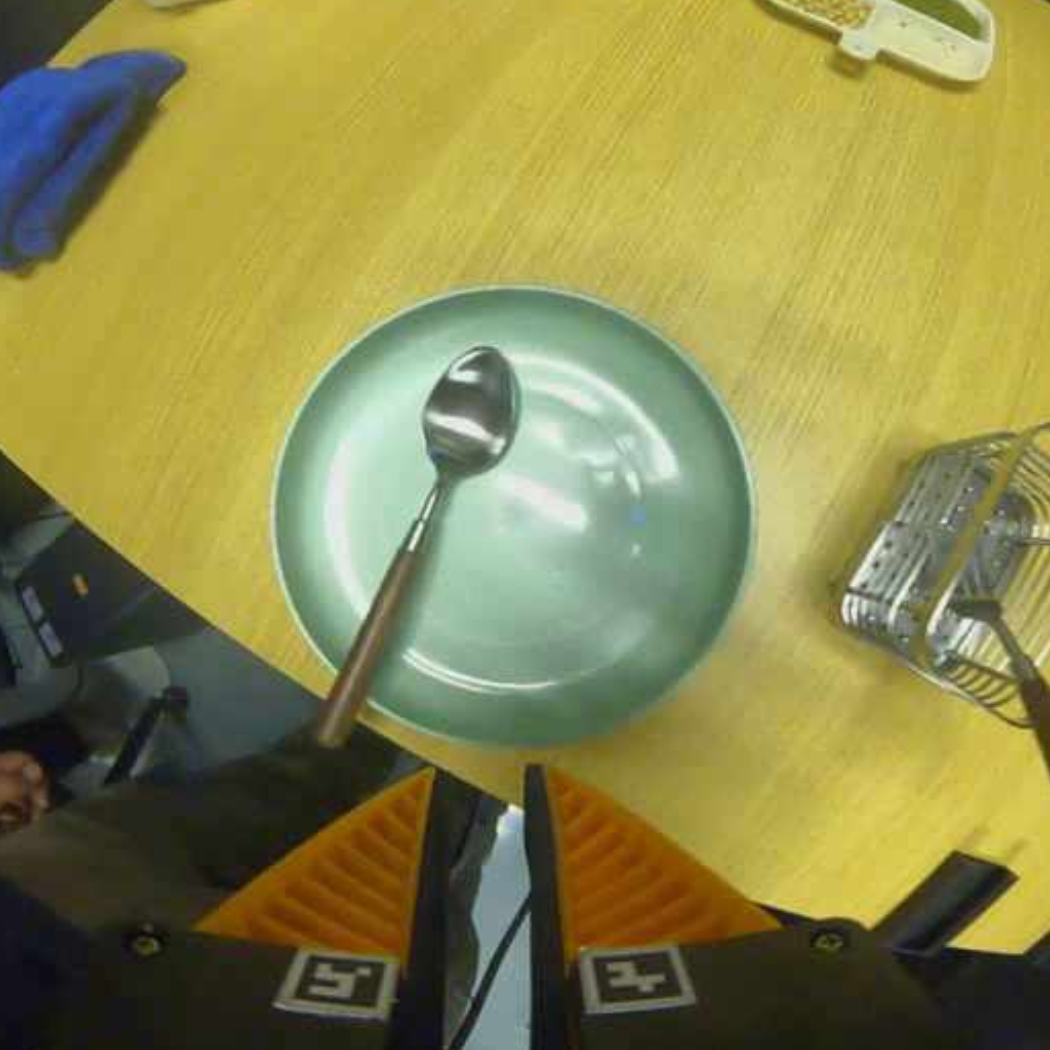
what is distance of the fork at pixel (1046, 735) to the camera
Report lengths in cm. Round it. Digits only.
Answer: 15
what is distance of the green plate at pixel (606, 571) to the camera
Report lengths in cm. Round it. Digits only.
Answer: 29
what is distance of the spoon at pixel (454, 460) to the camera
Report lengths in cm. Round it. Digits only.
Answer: 29
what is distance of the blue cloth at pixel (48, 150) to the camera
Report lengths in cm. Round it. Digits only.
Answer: 28
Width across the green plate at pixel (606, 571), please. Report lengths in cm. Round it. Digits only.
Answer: 21
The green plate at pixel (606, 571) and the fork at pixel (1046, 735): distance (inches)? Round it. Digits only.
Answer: 8
